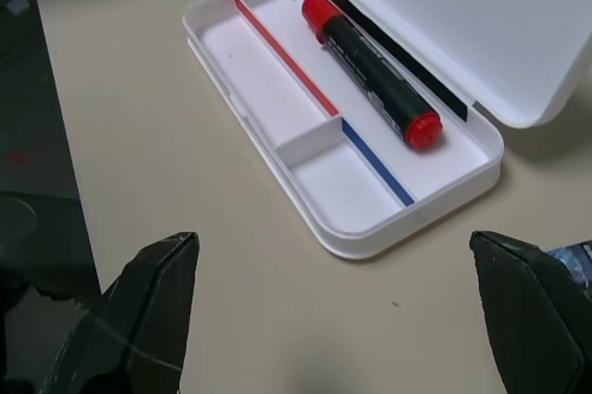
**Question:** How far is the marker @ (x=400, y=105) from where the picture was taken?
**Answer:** 204 mm

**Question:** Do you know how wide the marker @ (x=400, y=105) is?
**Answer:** 16 mm

